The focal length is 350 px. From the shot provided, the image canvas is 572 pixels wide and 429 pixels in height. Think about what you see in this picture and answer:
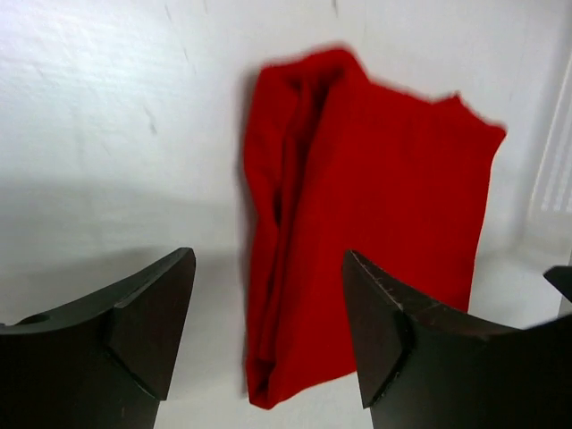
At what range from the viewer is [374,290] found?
0.097 meters

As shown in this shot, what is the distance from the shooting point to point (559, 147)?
1.371 feet

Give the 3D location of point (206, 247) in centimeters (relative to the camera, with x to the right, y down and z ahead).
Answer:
(-4.0, 1.6, 19.3)

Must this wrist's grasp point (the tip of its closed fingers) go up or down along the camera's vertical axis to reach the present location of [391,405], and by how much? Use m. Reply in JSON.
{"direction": "down", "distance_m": 0.028}

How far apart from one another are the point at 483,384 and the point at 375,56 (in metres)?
0.237

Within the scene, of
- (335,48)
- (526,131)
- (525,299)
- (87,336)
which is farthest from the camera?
(525,299)

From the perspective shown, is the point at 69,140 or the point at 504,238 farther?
the point at 504,238

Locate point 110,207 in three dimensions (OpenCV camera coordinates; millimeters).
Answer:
(-78, -5, 161)

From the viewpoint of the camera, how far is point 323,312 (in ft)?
0.780

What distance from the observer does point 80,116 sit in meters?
0.148

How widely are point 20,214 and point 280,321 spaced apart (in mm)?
144

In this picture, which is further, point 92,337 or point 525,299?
point 525,299

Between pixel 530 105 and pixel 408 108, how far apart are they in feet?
0.818

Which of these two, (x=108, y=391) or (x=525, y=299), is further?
(x=525, y=299)

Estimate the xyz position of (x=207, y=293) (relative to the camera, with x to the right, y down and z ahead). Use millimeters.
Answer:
(-41, 43, 199)

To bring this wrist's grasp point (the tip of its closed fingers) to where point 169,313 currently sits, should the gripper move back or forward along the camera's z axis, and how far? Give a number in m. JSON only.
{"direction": "back", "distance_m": 0.031}

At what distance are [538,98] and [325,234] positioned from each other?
0.357 m

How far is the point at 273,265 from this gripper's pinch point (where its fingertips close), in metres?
0.062

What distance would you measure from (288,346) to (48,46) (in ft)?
0.632

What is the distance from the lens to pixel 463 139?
292 mm

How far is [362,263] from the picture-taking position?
0.123 metres

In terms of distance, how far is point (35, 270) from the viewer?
14.8cm

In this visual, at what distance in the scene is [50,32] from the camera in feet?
0.449

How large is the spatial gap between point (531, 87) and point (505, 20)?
0.096 m

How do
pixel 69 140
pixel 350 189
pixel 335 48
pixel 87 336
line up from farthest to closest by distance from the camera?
pixel 350 189 → pixel 335 48 → pixel 69 140 → pixel 87 336

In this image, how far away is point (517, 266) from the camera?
0.455 meters

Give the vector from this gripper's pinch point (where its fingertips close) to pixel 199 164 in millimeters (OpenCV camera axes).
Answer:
(-36, -45, 33)
